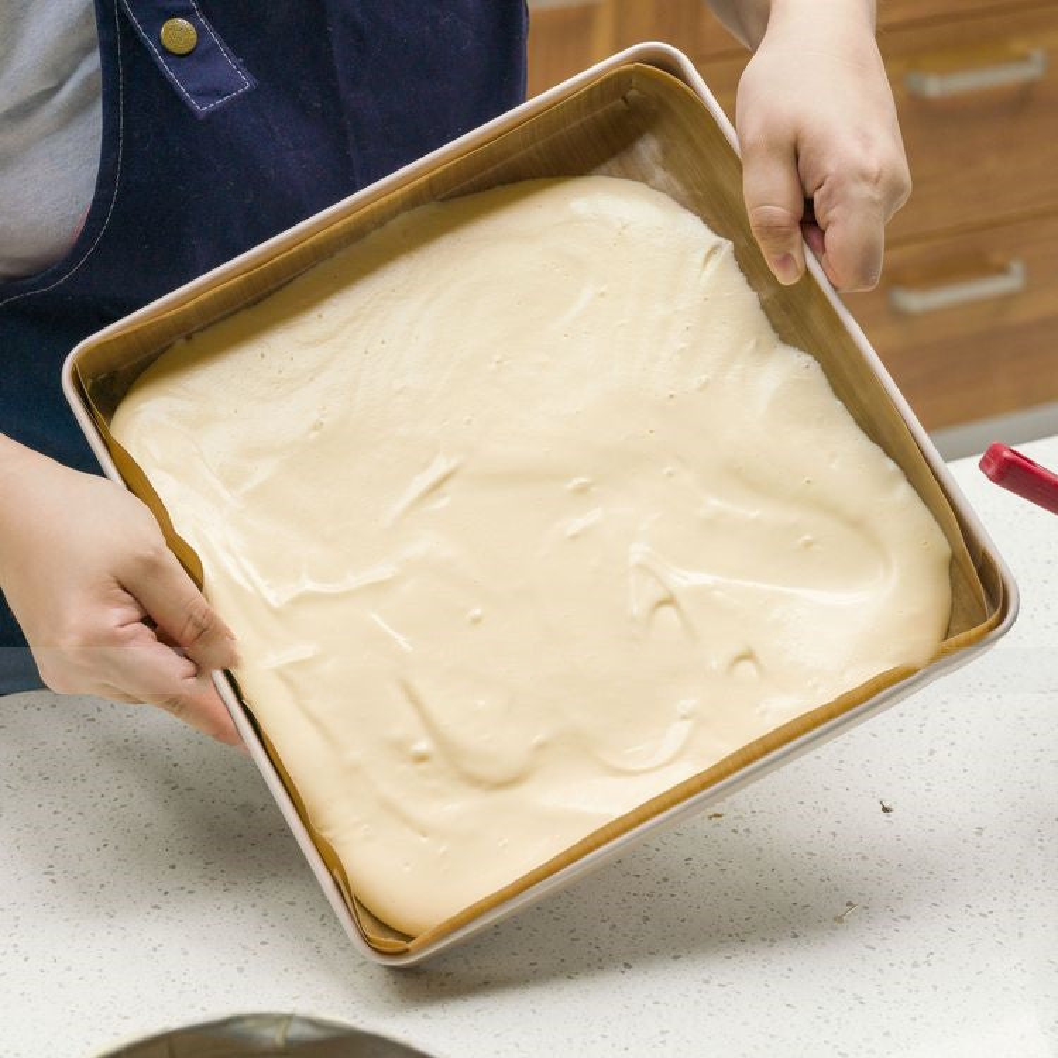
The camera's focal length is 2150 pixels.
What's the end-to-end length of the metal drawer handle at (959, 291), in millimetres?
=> I make the metal drawer handle at (959, 291) about 128 millimetres.
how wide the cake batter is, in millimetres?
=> Something like 275 millimetres.
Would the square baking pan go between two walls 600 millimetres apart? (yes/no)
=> yes
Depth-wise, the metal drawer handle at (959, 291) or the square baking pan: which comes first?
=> The square baking pan sits closer.
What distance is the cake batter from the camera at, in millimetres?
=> I'd estimate 852 millimetres.
